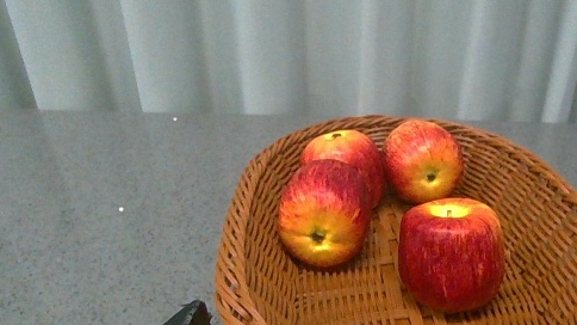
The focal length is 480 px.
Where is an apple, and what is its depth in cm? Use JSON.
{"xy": [450, 237], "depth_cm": 26.9}
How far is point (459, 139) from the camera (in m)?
0.436
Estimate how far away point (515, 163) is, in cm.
39.3
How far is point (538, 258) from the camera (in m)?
0.332
